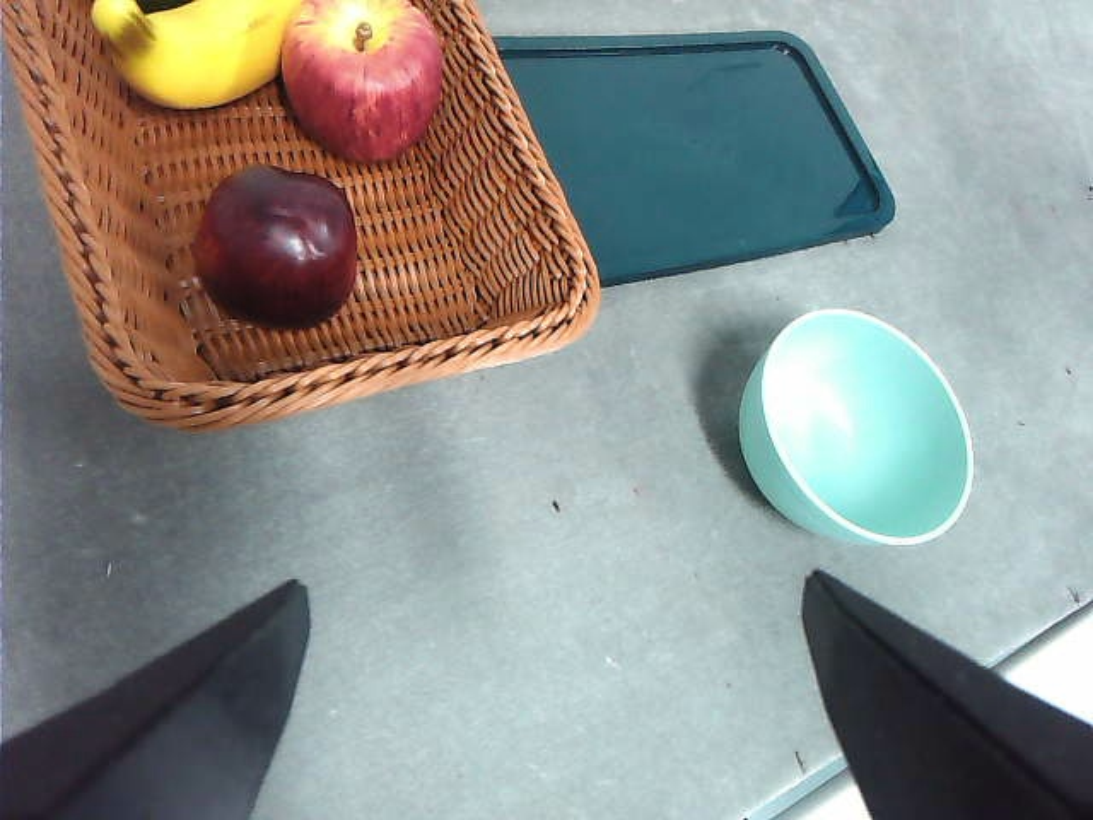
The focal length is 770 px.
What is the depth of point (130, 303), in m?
0.279
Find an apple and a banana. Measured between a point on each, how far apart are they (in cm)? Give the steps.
Apple: at (362, 74), depth ≈ 32.6 cm
Banana: at (195, 50), depth ≈ 31.5 cm
Difference across the image ≈ 6.5 cm
Depth difference = 32.6 - 31.5 = 1.1 cm
Total distance = sqrt(difference across the image^2 + depth difference^2) = sqrt(6.5^2 + 1.1^2) = 6.6 cm
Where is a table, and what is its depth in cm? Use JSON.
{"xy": [511, 564], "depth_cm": 34.4}
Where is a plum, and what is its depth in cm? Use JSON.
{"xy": [275, 245], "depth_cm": 28.8}
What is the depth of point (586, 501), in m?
0.369
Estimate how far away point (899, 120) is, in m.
0.572
